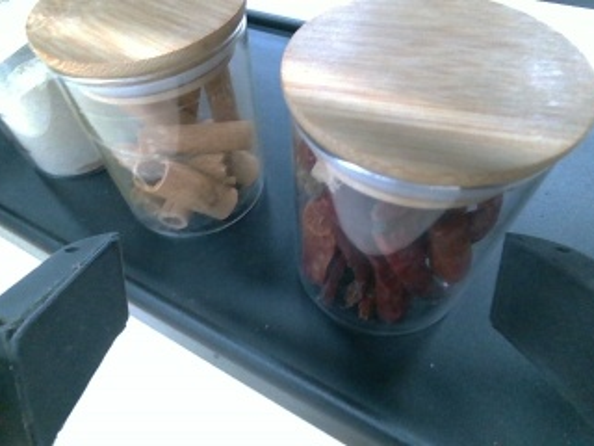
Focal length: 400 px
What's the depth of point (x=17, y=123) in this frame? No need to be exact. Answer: about 6 in
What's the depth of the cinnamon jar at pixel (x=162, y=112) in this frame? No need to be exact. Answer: about 5 in
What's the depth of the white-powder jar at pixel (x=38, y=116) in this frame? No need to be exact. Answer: about 6 in
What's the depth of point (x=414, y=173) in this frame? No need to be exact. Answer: about 3 in
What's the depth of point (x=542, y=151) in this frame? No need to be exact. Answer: about 3 in
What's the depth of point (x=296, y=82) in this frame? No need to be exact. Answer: about 4 in
